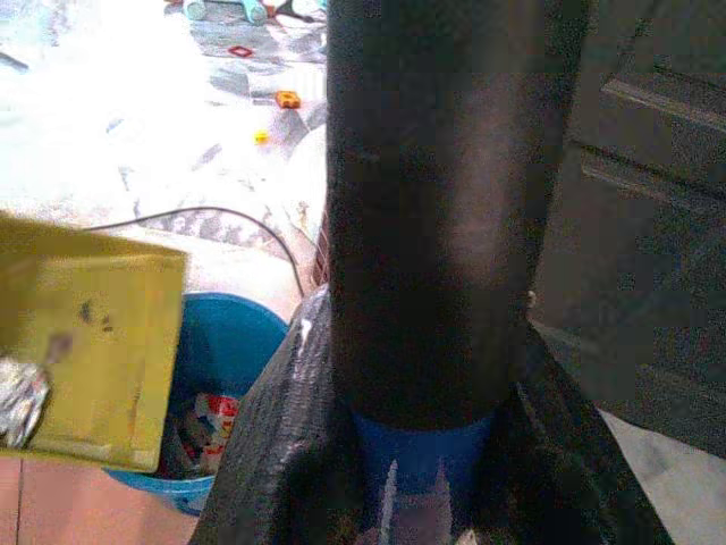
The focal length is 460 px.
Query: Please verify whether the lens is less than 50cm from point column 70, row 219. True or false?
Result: False
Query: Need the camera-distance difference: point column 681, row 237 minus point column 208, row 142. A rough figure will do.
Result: That's about -62cm.
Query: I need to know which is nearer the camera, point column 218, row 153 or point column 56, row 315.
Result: Point column 56, row 315 is in front.
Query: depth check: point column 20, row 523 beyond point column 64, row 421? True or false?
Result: True
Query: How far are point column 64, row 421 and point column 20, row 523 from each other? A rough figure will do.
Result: roughly 32cm
